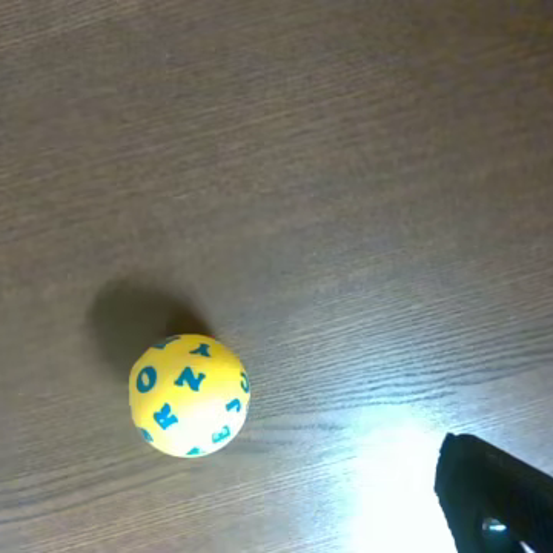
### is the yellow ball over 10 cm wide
No

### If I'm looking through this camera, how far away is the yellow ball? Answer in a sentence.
The yellow ball is at a depth of 24.7 cm.

